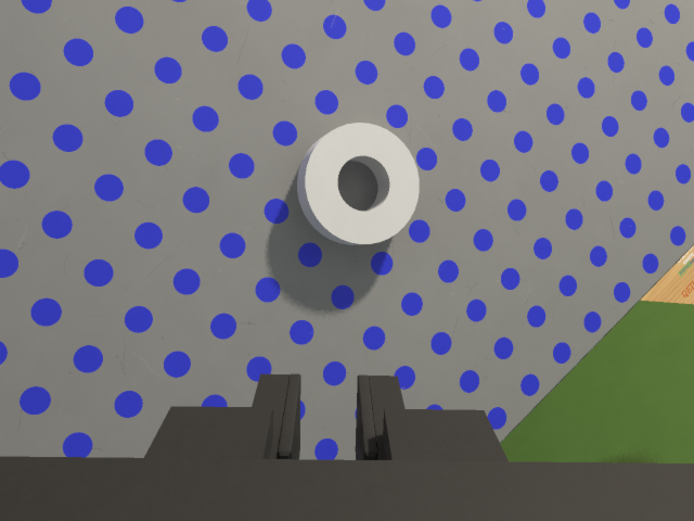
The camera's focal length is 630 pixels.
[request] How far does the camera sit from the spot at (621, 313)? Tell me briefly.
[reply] In this image, the depth of the spot at (621, 313) is roughly 44.2 centimeters.
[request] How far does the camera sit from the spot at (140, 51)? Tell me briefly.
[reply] In this image, the depth of the spot at (140, 51) is roughly 34.1 centimeters.
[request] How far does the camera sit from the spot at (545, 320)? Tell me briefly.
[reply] In this image, the depth of the spot at (545, 320) is roughly 42.2 centimeters.
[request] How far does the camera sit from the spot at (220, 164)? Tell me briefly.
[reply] In this image, the depth of the spot at (220, 164) is roughly 35.4 centimeters.
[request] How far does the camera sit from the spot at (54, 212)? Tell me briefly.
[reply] In this image, the depth of the spot at (54, 212) is roughly 32.7 centimeters.
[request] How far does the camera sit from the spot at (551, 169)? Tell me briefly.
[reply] In this image, the depth of the spot at (551, 169) is roughly 42.4 centimeters.
